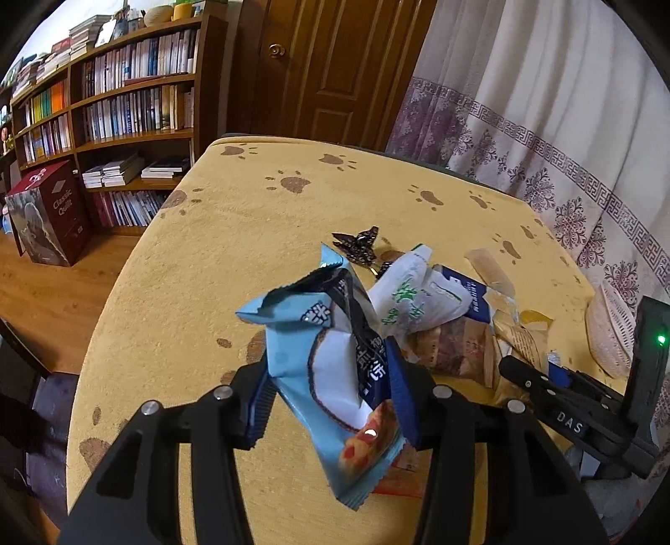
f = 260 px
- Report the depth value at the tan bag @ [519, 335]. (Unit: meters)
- 0.175 meters
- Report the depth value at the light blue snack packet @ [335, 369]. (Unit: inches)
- 3.5 inches
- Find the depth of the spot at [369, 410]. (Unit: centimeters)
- 8.9 centimeters
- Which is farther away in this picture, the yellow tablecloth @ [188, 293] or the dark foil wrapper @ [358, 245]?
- the dark foil wrapper
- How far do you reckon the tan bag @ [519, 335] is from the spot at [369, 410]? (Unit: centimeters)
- 16.9 centimeters
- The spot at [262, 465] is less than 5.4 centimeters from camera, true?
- no
